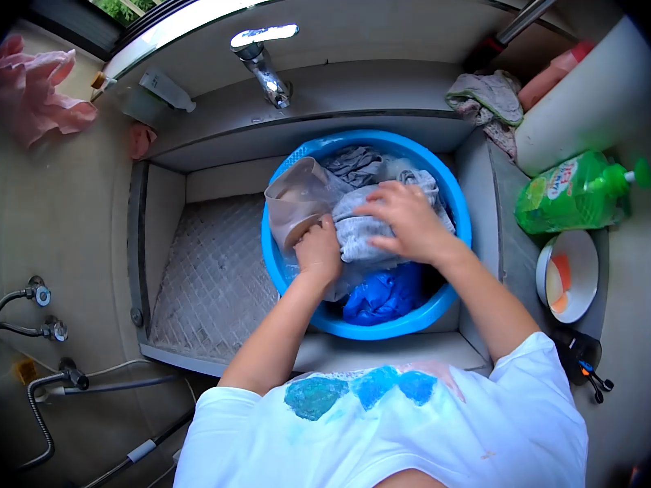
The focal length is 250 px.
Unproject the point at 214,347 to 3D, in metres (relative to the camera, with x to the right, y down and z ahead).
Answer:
(-0.223, 0.206, 0.436)

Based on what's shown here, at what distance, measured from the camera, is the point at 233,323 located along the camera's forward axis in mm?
455

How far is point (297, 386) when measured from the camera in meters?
0.26

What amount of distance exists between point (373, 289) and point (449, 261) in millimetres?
161

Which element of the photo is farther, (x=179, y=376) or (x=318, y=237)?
(x=179, y=376)

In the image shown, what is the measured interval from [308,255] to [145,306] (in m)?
0.42

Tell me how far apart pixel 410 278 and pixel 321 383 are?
0.793 feet

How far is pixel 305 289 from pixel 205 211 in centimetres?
40.8

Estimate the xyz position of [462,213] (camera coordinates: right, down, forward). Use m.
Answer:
(0.238, -0.055, 0.388)

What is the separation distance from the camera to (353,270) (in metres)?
0.44

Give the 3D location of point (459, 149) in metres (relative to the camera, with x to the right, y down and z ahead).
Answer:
(0.318, -0.226, 0.505)

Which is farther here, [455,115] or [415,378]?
[455,115]

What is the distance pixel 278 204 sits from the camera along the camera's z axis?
1.424 feet

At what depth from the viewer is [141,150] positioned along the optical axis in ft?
1.50

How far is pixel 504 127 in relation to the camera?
319 mm

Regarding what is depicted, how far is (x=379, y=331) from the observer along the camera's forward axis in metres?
0.41

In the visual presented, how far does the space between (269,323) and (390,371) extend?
0.584 ft

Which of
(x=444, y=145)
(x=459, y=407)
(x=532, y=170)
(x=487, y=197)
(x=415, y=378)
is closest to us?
(x=459, y=407)

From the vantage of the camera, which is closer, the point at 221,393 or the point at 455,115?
the point at 221,393

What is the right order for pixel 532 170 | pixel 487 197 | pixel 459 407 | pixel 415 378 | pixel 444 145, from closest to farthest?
pixel 459 407 → pixel 415 378 → pixel 532 170 → pixel 487 197 → pixel 444 145

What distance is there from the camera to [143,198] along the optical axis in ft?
1.56

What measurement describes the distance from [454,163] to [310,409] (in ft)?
1.95

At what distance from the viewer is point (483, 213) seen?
0.41m
